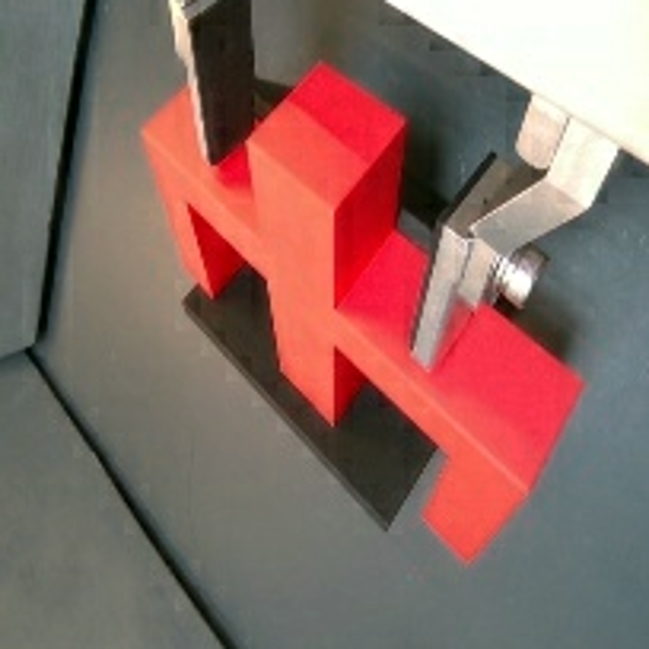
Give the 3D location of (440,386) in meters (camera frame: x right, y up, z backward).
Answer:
(0.031, -0.013, -0.137)

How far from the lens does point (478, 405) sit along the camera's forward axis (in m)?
0.135

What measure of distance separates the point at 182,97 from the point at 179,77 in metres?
0.087

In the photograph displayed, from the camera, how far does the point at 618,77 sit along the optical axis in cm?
7.3

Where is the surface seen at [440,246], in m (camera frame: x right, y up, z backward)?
(0.027, 0.014, -0.119)

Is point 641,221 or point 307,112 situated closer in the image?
point 307,112

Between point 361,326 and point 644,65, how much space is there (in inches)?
3.39

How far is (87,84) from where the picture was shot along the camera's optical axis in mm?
301

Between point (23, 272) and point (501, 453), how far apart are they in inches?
13.04

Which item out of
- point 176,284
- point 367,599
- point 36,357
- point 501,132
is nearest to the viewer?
point 501,132

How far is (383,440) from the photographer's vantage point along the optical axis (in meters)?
0.203

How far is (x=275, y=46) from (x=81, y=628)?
0.928ft

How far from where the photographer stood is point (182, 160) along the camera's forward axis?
0.565 feet

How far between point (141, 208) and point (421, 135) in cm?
17.3

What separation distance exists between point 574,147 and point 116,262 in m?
0.280

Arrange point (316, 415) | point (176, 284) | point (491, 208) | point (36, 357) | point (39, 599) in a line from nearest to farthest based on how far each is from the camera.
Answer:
point (491, 208), point (316, 415), point (176, 284), point (39, 599), point (36, 357)

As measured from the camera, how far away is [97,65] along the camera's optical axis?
294 mm

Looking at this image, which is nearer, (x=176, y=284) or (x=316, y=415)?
(x=316, y=415)

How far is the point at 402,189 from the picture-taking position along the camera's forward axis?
0.580ft

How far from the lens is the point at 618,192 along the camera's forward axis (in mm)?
171

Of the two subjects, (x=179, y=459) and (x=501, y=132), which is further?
(x=179, y=459)

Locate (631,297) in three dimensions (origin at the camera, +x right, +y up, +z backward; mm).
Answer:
(103, 7, -173)

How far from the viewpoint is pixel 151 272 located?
29.4cm
